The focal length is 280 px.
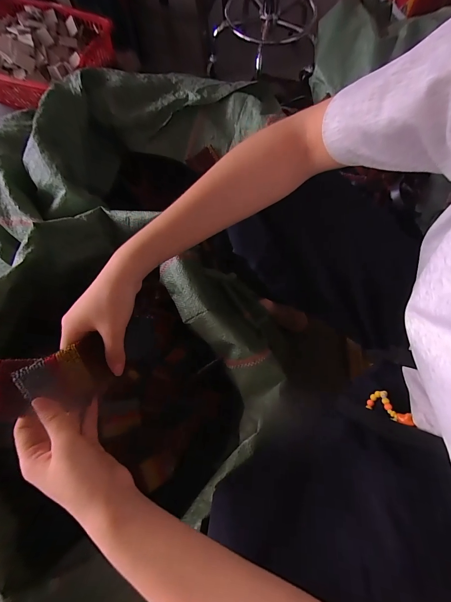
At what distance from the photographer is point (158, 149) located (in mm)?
789

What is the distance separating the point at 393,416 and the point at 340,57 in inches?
39.53

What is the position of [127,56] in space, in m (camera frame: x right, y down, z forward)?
(-0.371, -0.929, 1.052)

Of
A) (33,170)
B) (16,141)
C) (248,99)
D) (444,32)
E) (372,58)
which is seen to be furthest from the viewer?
(372,58)

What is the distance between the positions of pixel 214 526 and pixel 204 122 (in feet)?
2.897

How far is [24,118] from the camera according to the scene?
2.377 ft

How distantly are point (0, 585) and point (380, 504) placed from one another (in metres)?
0.404

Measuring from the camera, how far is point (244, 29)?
905 millimetres

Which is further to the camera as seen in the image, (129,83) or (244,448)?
(129,83)

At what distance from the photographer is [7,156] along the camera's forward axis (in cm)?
59.4

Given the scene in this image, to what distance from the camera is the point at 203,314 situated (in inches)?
17.98

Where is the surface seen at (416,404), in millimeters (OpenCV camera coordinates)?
(239, 129, 347)

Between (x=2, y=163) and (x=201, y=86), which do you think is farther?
(x=201, y=86)

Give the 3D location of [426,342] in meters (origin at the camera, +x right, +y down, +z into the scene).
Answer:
(0.181, 0.037, 0.249)

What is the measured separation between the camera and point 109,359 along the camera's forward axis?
29.9 cm

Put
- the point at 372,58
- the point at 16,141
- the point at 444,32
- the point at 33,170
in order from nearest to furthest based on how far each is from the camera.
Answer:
the point at 444,32, the point at 33,170, the point at 16,141, the point at 372,58

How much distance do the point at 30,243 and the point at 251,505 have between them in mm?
487

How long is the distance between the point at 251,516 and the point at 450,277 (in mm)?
306

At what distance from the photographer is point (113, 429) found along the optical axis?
0.422 metres

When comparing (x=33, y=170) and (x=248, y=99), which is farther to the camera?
(x=248, y=99)

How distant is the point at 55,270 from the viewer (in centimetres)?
50.2

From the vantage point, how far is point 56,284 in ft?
1.667

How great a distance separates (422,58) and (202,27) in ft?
3.434
